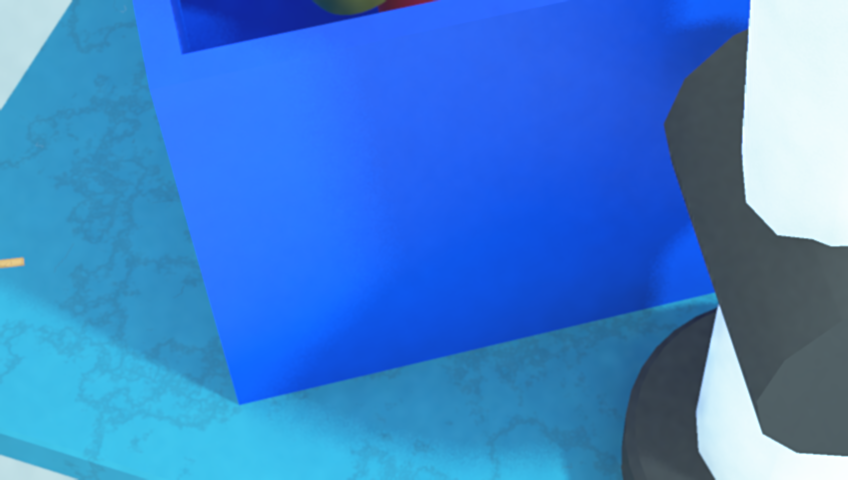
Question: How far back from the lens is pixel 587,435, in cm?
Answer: approx. 69.4 cm

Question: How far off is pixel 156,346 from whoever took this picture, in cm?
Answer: approx. 73.1 cm

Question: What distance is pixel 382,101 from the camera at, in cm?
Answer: approx. 56.6 cm

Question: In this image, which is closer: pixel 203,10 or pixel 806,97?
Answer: pixel 806,97

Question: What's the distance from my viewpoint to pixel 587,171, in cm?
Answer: approx. 63.2 cm

